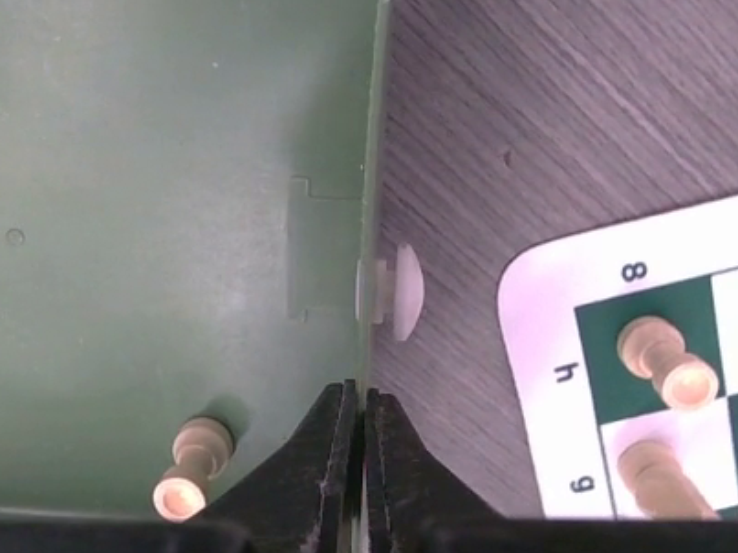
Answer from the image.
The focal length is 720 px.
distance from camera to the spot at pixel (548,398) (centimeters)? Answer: 20.1 cm
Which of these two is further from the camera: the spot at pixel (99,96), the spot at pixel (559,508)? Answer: the spot at pixel (559,508)
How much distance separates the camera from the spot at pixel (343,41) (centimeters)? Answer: 17.6 cm
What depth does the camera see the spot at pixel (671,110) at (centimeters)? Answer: 18.0 cm
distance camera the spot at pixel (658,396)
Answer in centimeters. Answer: 20.0 cm
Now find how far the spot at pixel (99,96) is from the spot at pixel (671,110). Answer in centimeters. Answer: 14.3 cm
